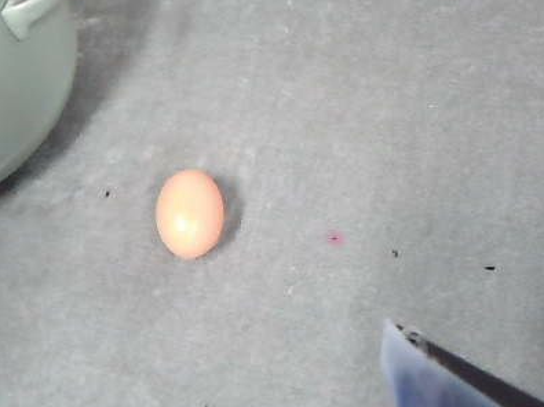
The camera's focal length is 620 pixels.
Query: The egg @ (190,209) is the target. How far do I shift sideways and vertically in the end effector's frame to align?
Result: 0.004 m right; 0.058 m down
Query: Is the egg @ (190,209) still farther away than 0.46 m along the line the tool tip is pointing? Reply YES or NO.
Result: NO
